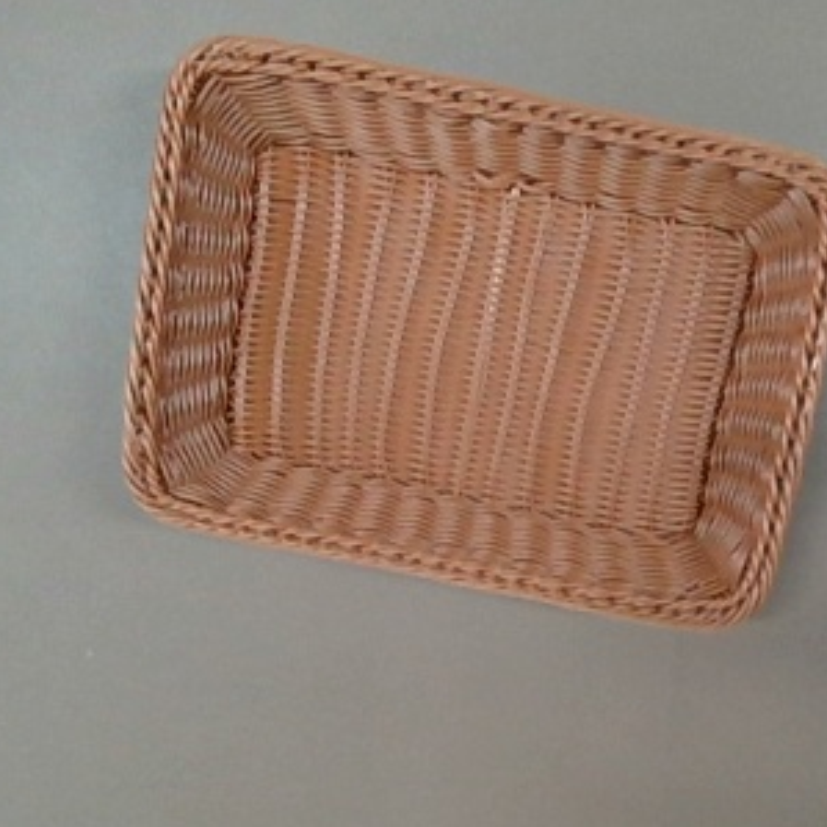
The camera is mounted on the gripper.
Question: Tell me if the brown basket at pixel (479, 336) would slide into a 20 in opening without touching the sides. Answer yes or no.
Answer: Yes

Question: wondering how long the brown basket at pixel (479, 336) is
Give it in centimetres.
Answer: 34.3 cm

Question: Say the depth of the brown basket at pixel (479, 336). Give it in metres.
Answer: 0.597 m

